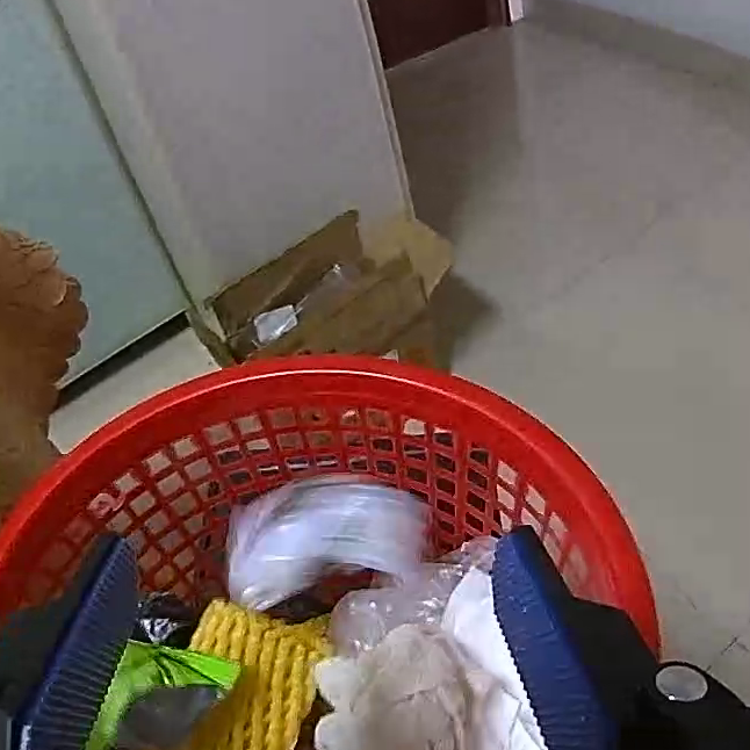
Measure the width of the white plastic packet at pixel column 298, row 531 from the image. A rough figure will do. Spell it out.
three centimetres

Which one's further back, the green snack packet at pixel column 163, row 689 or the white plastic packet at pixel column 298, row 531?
the white plastic packet

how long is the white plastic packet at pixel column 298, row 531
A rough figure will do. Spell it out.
seven centimetres

